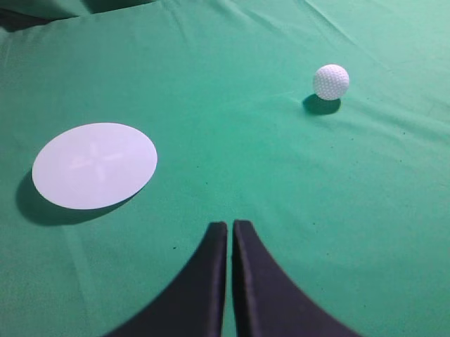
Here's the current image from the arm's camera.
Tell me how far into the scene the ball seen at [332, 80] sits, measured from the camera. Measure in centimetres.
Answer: Looks like 38.2 centimetres.
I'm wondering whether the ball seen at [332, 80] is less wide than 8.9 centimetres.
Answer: yes
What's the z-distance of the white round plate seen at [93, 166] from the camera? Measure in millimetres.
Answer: About 352 millimetres.
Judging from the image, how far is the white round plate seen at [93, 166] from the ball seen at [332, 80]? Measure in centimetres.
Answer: Close to 27.0 centimetres.
